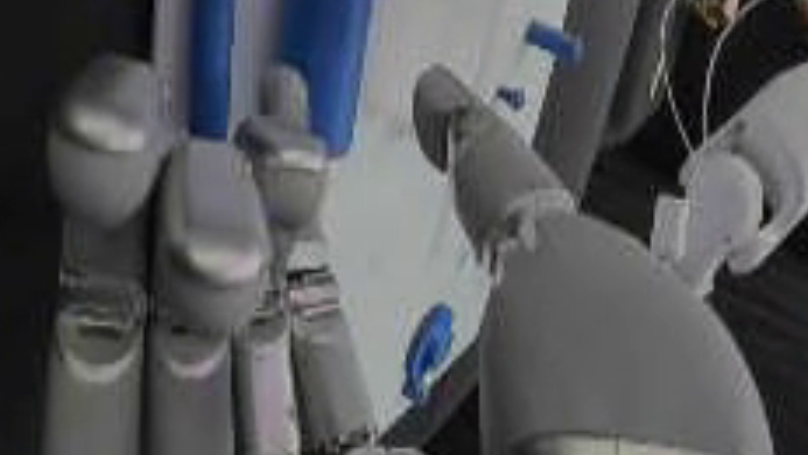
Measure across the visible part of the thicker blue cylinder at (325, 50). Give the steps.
Real span ≈ 3.4 cm
Opposite edges: (278, 44), (365, 56)
Apparent span = √((365 - 278)² + (56 - 44)²) = 88 px
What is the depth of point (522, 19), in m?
0.338
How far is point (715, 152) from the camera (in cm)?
40.7
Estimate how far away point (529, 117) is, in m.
0.421
